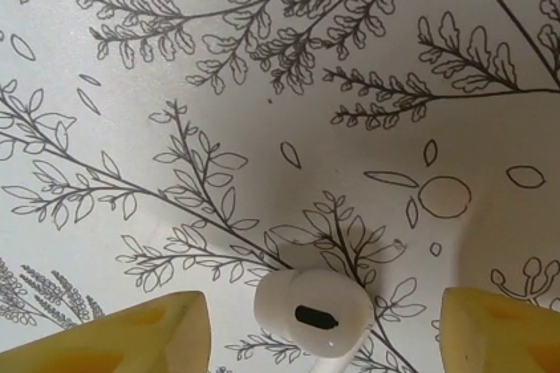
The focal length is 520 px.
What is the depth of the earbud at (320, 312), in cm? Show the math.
Actual size: about 1.6 cm
Edge pixels: (289, 340), (355, 282)
Apparent size = sqrt((355 - 289)^2 + (340 - 282)^2) = 88 px
Distance from the camera = focal length * actual size / apparent size = 520 * 1.6 / 88 = 9.5 cm
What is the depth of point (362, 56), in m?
0.081
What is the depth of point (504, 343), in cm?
6.9
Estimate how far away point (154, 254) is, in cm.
10.7
